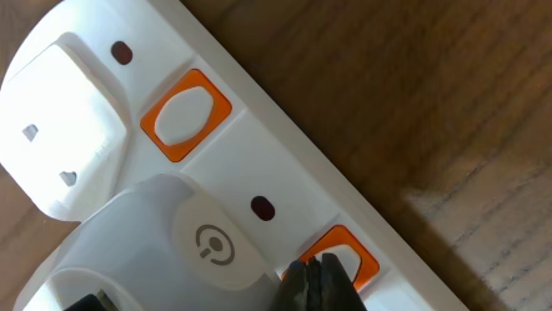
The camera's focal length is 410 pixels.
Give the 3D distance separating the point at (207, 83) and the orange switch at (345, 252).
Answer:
5.4 cm
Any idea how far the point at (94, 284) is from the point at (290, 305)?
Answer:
3.7 cm
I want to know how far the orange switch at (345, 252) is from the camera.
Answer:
10.0 cm
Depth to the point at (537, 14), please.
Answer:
8.9 cm
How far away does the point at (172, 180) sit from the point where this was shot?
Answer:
8.9 cm
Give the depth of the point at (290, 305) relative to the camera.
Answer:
7.3 cm
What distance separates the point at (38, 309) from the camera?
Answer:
8.6 cm
